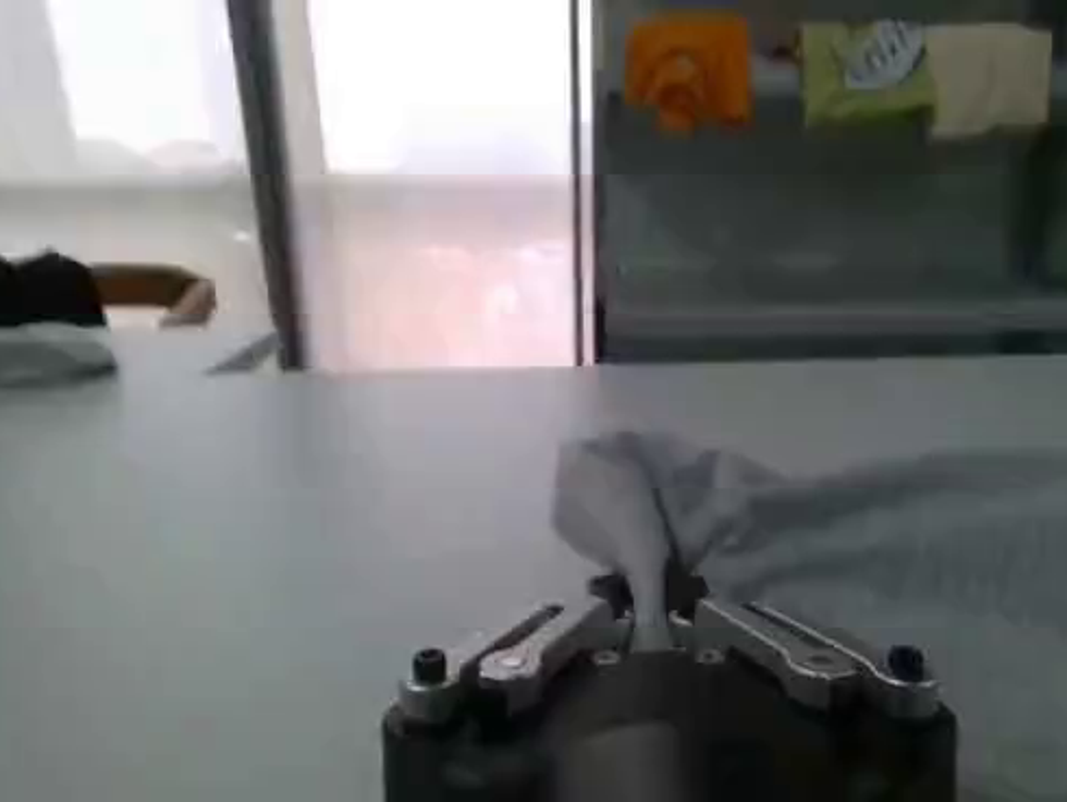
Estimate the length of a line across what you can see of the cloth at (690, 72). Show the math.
True size: about 18.2 cm
Opposite edges: (625, 75), (751, 70)
Size in the image = sqrt((751 - 625)^2 + (75 - 70)^2) = 126 px
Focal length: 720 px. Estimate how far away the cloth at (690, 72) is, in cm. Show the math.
Depth = focal length * true size / size in the image = 720 * 18.2 / 126 = 104.0 cm
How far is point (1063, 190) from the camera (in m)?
1.40
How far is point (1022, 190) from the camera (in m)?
1.47
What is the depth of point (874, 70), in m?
1.04
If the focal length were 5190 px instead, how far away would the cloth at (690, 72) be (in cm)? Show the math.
Depth = focal length * true size / size in the image = 5190 * 18.2 / 126 = 749.7 cm
